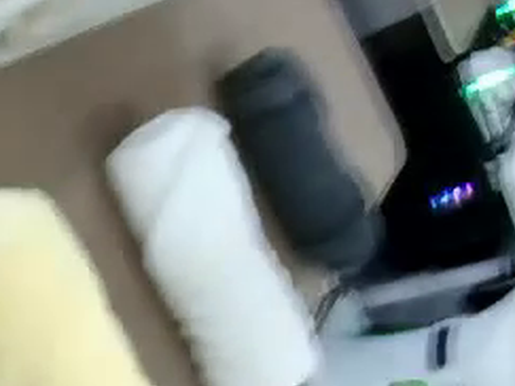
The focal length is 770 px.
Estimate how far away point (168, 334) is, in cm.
54.3
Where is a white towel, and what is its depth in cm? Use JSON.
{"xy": [179, 177], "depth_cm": 49.9}
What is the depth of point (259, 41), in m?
0.754
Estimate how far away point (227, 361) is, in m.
0.521
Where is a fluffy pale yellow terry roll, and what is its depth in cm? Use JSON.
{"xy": [18, 289], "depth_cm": 37.4}
